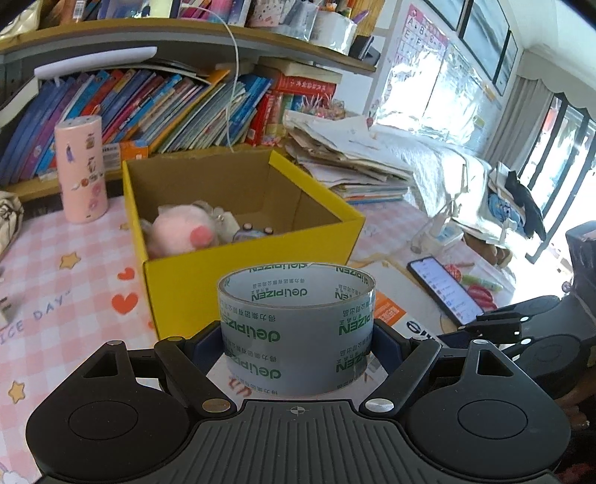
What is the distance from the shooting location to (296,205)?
414 millimetres

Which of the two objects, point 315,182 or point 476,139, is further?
point 476,139

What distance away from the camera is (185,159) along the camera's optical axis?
1.173 feet

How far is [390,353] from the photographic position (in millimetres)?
111

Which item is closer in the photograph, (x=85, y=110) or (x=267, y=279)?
(x=267, y=279)

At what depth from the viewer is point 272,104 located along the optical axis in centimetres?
63.6

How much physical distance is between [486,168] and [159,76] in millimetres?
2951

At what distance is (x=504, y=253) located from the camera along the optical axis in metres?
1.321

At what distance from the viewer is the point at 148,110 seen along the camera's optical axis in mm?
453

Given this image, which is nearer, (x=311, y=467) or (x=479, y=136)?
(x=311, y=467)

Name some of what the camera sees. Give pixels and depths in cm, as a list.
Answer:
- tape (295, 328): 9.8 cm
- pink cylinder (80, 167): 30.7 cm
- pink plush (183, 232): 25.4 cm

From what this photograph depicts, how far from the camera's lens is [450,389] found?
6.0cm

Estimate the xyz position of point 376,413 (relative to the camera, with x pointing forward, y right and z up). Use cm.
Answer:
(5.7, 1.8, -3.7)

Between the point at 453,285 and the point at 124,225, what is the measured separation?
0.579m

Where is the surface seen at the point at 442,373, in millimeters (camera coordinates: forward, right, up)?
(84, 51, -42)

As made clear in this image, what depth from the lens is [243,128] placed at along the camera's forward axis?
63.4 cm

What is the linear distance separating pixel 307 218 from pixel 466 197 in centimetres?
176.7

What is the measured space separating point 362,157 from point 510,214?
2486mm
